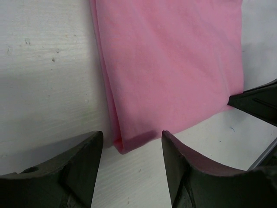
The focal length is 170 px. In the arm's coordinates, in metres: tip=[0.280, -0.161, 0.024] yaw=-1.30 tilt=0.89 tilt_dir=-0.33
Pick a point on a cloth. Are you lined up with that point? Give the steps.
Cloth: at (173, 65)
Where the gripper would land if lowered vertically: (130, 132)
Error right in the image ≈ 0.058 m
Error up in the image ≈ 0.062 m
Image right, in the arm's axes = (cos(yaw), sin(yaw)) = (cos(-1.30), sin(-1.30)) = (0.267, -0.964)
Image up, in the arm's axes = (-sin(yaw), cos(yaw)) = (0.964, 0.267)
Move = error right × image right + error up × image up = 0.058 × (0.267, -0.964) + 0.062 × (0.964, 0.267) = (0.075, -0.039) m
Goal = tip + move = (0.280, -0.161) + (0.075, -0.039) = (0.355, -0.200) m
Length of the move = √(0.075² + (-0.039)²) = 0.085 m
Lined up (within 0.02 m)? 0.085 ≥ 0.02, so no
